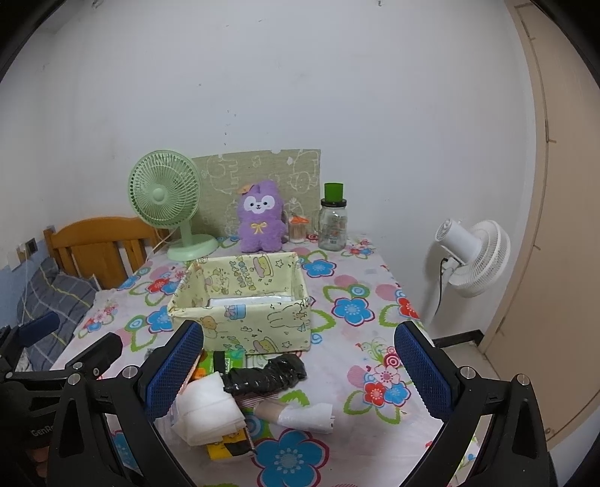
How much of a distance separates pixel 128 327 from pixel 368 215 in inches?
30.19

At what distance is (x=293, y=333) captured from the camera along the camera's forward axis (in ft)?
1.015

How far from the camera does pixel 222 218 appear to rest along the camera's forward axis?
2.508 feet

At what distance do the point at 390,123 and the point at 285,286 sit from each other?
620 mm

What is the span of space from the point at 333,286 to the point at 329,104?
1.807 feet

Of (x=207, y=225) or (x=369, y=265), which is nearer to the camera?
(x=369, y=265)

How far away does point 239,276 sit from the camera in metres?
0.423

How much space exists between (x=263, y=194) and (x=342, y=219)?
0.814ft

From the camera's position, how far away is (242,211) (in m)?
0.664

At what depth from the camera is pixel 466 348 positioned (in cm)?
107.3

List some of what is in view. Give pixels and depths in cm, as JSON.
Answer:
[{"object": "black crumpled bag", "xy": [264, 377], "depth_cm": 24.7}, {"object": "small white roll", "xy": [306, 412], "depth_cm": 22.3}]

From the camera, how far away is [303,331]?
31.2cm

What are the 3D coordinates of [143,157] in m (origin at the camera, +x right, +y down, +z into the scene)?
(-0.392, -0.252, 0.451)

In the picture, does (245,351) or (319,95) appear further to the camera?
(319,95)

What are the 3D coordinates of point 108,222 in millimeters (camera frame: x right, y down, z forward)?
(-787, -142, 715)

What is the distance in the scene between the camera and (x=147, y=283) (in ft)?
1.675

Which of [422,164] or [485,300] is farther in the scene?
[485,300]

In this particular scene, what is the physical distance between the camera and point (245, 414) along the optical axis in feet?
0.774
